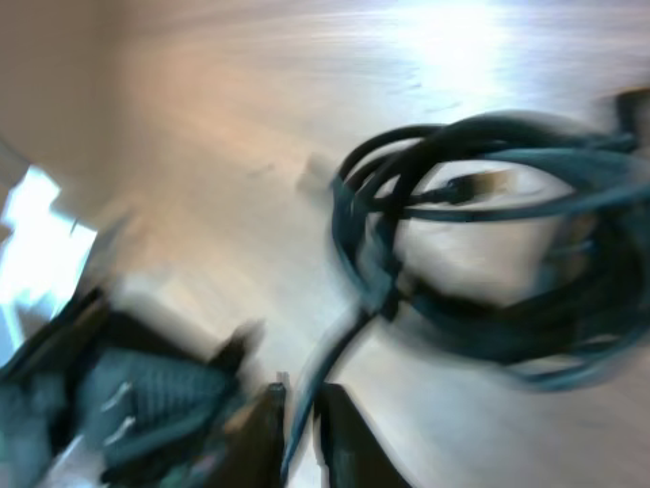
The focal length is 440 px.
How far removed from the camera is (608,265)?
0.693ft

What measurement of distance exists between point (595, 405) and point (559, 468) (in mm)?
46

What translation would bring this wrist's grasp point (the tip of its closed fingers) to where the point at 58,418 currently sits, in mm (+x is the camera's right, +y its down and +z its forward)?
(-115, 43, 96)

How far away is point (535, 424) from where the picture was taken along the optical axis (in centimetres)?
25.5

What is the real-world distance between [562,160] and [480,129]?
0.048m

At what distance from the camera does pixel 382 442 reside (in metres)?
0.353

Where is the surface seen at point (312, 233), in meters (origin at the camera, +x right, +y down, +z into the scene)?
(-0.012, -0.009, 0.393)

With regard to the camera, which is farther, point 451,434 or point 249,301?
point 249,301

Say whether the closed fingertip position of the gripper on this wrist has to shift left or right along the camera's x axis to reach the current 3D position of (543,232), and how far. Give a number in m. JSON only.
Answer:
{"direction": "right", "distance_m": 0.119}

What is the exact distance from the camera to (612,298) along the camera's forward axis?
0.694ft

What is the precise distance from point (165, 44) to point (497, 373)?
1.922 ft

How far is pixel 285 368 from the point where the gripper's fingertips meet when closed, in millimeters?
373

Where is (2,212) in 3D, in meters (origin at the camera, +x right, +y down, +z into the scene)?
(-0.625, -0.062, 0.817)

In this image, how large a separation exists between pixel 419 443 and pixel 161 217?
52.2 cm

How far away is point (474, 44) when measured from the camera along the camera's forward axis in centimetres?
25.8

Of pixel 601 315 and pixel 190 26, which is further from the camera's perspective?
pixel 190 26

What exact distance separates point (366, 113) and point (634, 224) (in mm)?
189

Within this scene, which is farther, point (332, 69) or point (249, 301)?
point (249, 301)

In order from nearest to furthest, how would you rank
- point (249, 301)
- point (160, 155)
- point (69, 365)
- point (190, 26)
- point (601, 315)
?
point (69, 365), point (601, 315), point (249, 301), point (190, 26), point (160, 155)

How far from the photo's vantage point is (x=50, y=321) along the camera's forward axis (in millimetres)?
202

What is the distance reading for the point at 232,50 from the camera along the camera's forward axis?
46.5 centimetres

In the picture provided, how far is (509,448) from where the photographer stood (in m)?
0.268

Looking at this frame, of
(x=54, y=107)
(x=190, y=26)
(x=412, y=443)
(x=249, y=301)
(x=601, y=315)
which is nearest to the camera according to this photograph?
(x=601, y=315)

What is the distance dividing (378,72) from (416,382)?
22.5cm

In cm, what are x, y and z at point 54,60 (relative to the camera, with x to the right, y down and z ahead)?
(-49.3, -33.5, 77.4)

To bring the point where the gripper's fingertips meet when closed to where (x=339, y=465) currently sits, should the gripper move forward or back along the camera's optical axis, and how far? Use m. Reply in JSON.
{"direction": "back", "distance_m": 0.033}

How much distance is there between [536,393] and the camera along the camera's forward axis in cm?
25.2
